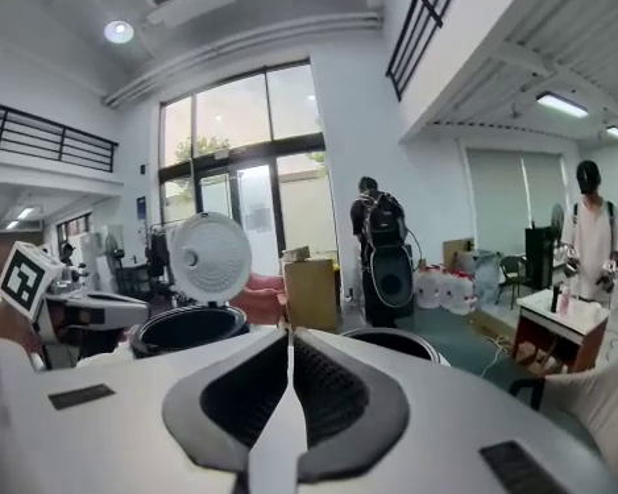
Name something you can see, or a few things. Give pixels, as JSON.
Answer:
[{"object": "pot", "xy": [392, 341]}]

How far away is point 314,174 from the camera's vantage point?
3.262 m

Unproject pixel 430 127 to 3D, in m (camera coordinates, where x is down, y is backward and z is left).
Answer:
(-1.895, -2.657, -1.997)

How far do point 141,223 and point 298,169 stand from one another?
10.859 ft

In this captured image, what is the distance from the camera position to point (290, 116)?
3.137 metres

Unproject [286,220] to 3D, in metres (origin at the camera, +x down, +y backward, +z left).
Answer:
(-0.452, -3.360, 0.382)

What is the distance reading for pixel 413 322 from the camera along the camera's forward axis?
2.061 metres

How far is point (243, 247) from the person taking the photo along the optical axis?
52.8cm

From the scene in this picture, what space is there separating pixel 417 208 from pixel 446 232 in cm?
62.9

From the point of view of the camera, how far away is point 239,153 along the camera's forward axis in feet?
10.560

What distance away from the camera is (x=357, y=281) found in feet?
9.436

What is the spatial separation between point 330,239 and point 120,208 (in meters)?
4.507

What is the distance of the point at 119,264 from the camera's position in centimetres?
271.8

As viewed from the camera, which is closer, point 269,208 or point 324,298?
point 324,298

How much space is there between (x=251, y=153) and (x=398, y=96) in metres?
2.696

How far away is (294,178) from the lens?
129.68 inches

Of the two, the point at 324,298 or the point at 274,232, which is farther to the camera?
the point at 274,232
